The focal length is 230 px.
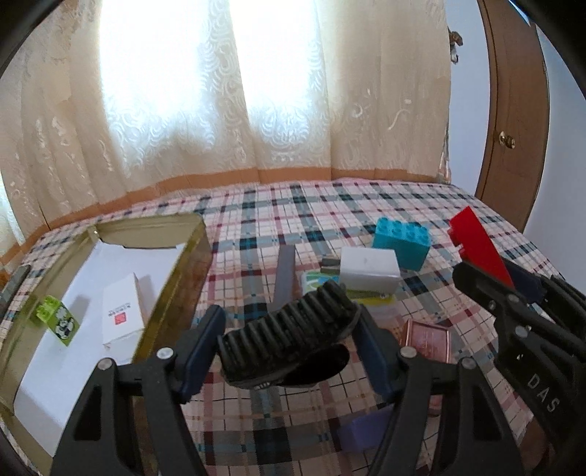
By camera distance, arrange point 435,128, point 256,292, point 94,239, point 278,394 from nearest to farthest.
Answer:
1. point 278,394
2. point 256,292
3. point 94,239
4. point 435,128

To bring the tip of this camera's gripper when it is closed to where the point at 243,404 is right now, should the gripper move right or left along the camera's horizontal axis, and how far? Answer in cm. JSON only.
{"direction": "left", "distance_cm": 2.8}

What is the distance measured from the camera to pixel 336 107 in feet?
1.16

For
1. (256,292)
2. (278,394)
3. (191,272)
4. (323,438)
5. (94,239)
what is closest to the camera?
(323,438)

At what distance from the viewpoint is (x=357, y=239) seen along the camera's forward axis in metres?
0.27

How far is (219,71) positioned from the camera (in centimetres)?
26.5

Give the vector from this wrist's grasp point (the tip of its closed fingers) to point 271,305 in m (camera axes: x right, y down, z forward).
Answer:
(-0.013, 0.014, 0.063)

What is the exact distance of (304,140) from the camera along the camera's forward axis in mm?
382

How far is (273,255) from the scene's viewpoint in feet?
0.83

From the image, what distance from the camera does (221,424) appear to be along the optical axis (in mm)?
108

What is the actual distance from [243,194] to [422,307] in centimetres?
33.6

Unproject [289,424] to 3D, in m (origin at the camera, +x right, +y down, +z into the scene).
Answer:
(0.002, 0.110, 0.111)

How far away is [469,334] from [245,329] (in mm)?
203

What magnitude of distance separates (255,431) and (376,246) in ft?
0.68

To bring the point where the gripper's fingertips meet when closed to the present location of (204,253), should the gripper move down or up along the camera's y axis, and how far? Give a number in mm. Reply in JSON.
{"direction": "up", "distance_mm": 32}

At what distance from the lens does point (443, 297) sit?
188 millimetres

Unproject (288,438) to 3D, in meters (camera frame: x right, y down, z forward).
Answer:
(0.001, 0.117, 0.102)

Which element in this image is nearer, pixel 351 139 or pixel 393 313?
pixel 393 313

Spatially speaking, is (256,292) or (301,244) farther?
(301,244)

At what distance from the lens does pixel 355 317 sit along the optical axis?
0.10 metres

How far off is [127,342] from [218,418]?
8.8cm

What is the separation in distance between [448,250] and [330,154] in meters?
0.29

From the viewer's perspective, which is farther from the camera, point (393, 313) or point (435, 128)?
point (435, 128)

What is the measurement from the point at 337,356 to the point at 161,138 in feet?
1.49

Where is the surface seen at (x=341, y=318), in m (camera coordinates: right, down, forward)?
(0.025, 0.030, 0.095)

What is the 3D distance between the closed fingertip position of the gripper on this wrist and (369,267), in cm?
7.4

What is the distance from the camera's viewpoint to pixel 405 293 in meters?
0.20
